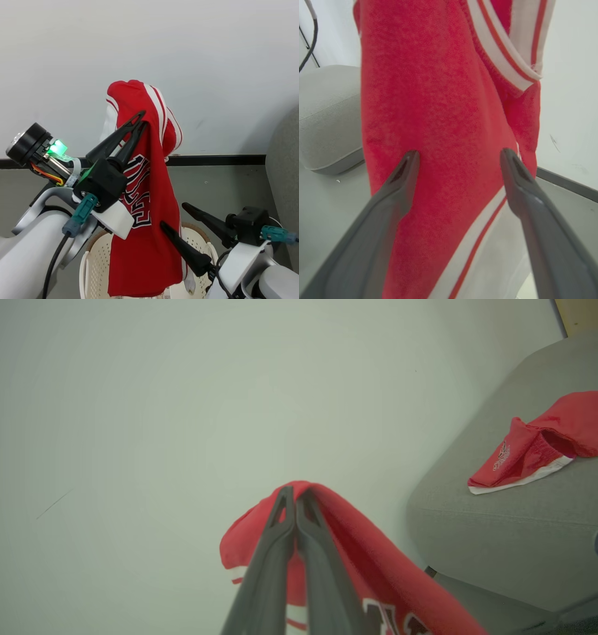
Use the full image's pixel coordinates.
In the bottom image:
[request] Which is farther from the spot the photo was taken from, pixel 486,366 or pixel 185,524?
[reply] pixel 486,366
[request] Give me the range from the camera to pixel 399,533. Give it in mm. Just the number.
[reply] 688
[request] distance camera pixel 104,319
Give it in mm. Just the number.
[reply] 389
[request] Give me the depth of pixel 245,334. Give it in mm. Just the number.
[reply] 507
